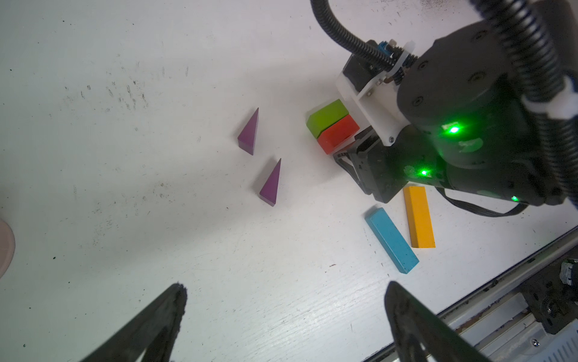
Q: How far to go forward till I'm level with the blue bar, in inches? A rough figure will do. Just the number.
A: 7
Q: Is the blue bar on the left or right of the gripper as seen in the photo?
A: right
